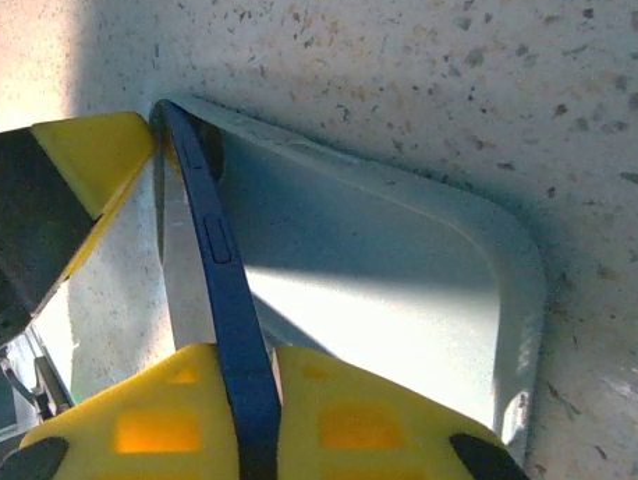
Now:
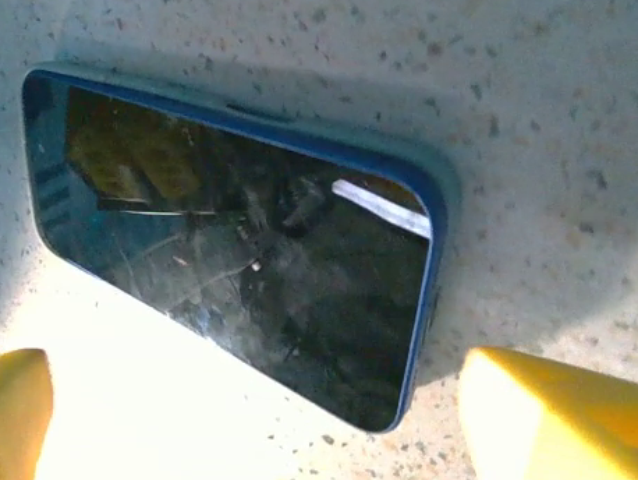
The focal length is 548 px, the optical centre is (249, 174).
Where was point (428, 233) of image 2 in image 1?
moved
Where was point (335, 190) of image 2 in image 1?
moved
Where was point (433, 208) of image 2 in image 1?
moved
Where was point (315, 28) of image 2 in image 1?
[469, 74]
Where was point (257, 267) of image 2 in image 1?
moved
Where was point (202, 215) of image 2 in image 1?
moved
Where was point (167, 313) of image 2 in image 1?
hidden
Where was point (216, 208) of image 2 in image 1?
moved
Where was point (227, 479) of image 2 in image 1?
out of view
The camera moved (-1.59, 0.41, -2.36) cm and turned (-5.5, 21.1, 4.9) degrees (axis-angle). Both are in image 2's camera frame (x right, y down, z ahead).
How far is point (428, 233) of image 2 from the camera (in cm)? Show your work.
In image 1: it moved, so can't triangulate
Depth ≈ 11.5 cm
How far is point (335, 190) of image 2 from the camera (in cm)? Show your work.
In image 1: it moved, so can't triangulate
Depth ≈ 12.4 cm
